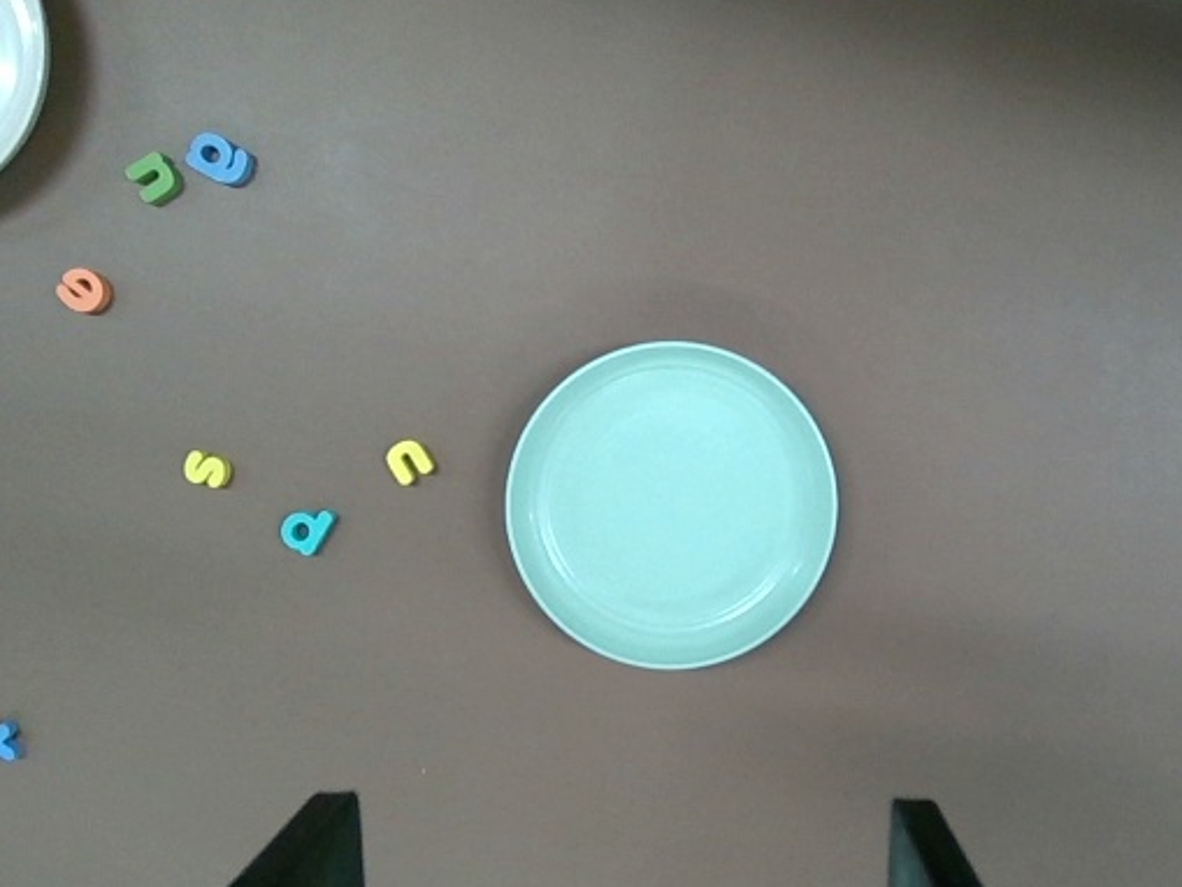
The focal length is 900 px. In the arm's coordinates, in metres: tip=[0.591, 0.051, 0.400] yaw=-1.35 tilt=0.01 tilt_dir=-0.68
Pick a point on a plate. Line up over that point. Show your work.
Plate: pixel (669, 481)
Where the gripper would land: (663, 518)
Gap right in the image ≈ 0.004 m
Gap up in the image ≈ 0.023 m
Image right, in the arm's axes = (cos(yaw), sin(yaw)) = (cos(-1.35), sin(-1.35)) = (0.219, -0.976)
Image up, in the arm's axes = (-sin(yaw), cos(yaw)) = (0.976, 0.219)
Move = gap right · image right + gap up · image up = 0.004 · (0.219, -0.976) + 0.023 · (0.976, 0.219) = (0.023, 0.001) m
Goal = tip + move = (0.591, 0.051) + (0.023, 0.001) = (0.614, 0.052) m
Distance to move = √(0.023² + 0.001²) = 0.023 m
Lined up before moving (within 0.02 m)? 0.023 ≥ 0.02, so no
